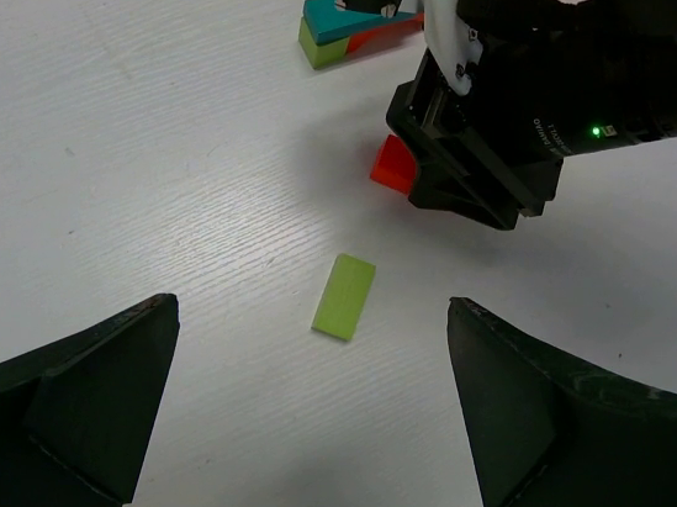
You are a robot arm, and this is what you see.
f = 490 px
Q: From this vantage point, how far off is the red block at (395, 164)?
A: approximately 31.2 centimeters
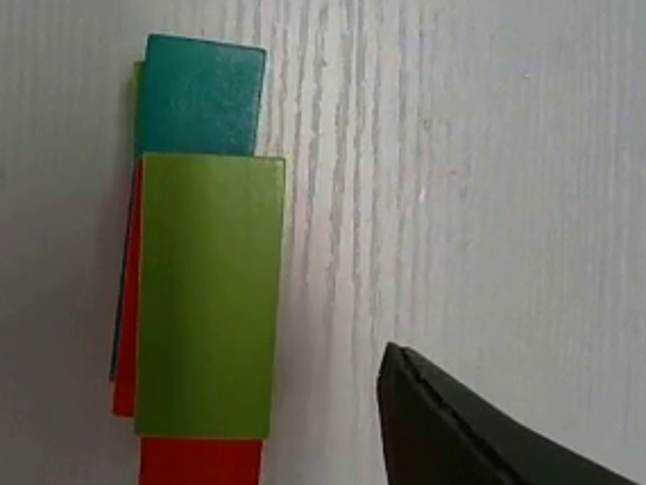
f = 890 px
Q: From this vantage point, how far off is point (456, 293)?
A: approximately 23.5 centimeters
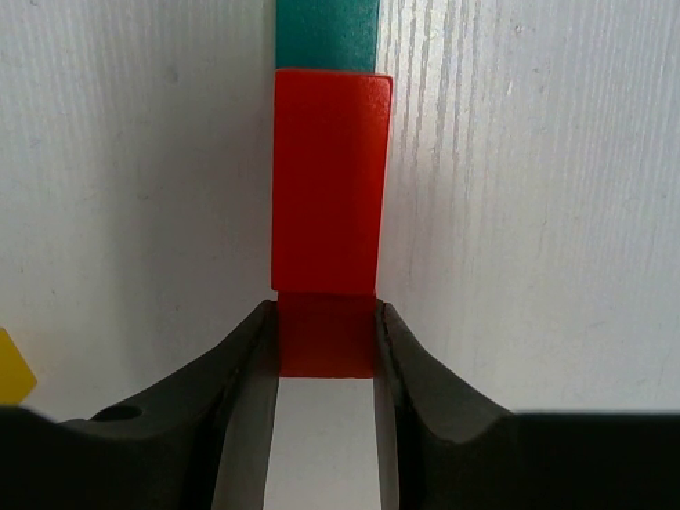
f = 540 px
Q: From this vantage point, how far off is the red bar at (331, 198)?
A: approximately 12.3 centimeters
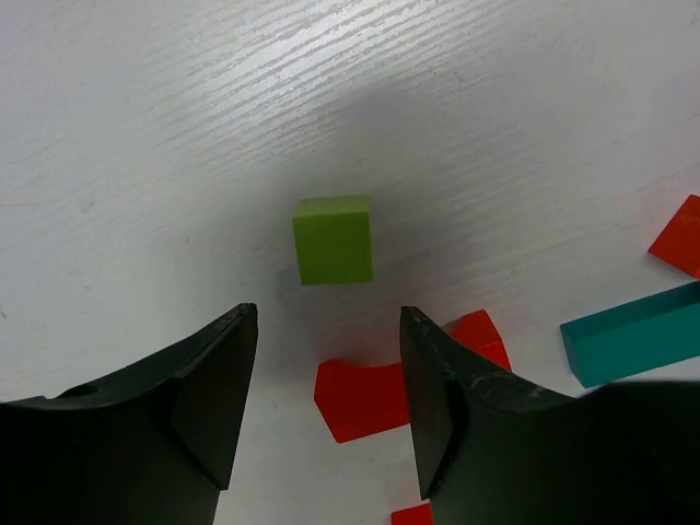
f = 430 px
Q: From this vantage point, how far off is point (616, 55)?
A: approximately 13.9 centimeters
